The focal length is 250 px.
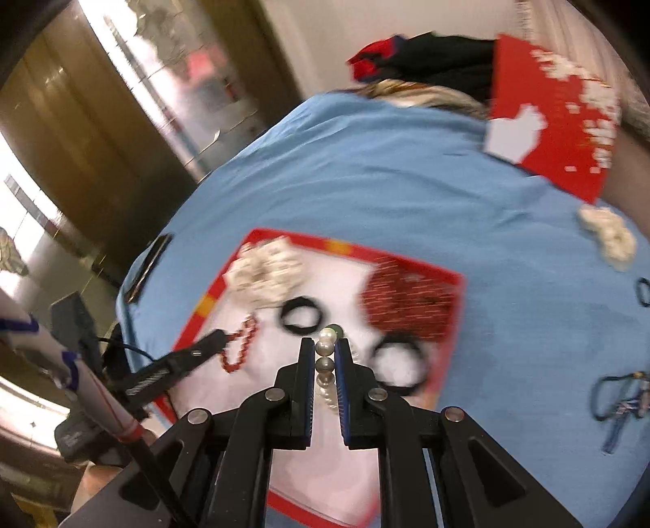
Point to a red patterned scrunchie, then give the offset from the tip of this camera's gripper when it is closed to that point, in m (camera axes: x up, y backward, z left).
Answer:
(406, 303), offset (0.017, -0.076, -0.073)

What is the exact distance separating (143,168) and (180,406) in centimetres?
73.8

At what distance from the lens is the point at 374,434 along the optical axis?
0.210 feet

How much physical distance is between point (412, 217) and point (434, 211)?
0.032m

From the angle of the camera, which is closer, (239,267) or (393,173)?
(239,267)

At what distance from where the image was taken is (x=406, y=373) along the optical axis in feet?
0.654

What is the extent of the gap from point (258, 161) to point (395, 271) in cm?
39.8

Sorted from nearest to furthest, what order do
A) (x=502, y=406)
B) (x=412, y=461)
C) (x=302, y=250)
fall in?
1. (x=412, y=461)
2. (x=502, y=406)
3. (x=302, y=250)

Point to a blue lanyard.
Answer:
[622,402]

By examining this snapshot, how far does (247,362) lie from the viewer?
9.64 inches

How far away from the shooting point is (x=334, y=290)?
0.862 ft

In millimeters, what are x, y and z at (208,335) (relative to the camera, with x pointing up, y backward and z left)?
(-48, -198, 98)

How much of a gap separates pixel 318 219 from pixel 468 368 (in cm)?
25.6

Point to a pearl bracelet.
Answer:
[325,358]

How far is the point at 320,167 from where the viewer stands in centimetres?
40.1

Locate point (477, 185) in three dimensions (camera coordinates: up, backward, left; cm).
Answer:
(13.5, -28.7, -22.4)

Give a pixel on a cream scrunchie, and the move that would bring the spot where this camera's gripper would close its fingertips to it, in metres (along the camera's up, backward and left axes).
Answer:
[264, 272], offset (0.045, -0.143, 0.063)

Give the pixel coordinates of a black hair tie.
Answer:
(303,315)

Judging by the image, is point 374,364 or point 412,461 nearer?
point 412,461

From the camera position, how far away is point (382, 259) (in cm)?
23.6

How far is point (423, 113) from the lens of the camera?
1.278ft

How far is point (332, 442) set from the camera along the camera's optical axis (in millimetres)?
185
